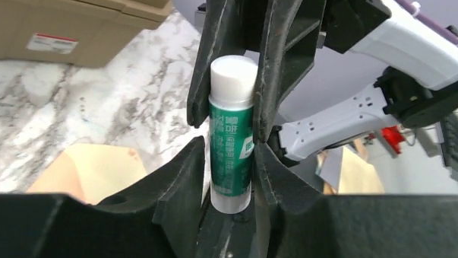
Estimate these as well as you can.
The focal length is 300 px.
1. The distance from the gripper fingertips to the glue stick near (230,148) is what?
That's about 1.2 inches.
